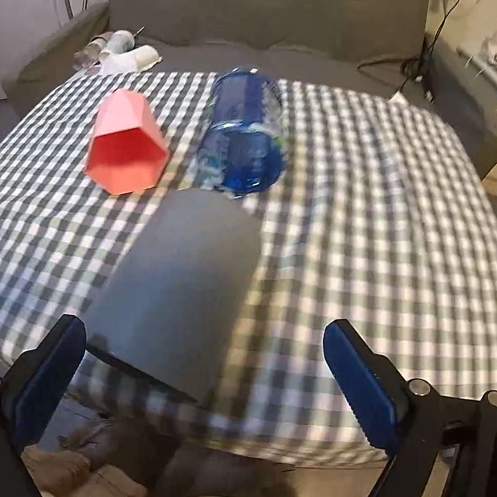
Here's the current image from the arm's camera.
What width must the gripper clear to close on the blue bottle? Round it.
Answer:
5cm
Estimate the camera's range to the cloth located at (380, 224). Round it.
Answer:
23cm
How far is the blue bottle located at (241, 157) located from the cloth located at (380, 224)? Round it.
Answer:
13cm
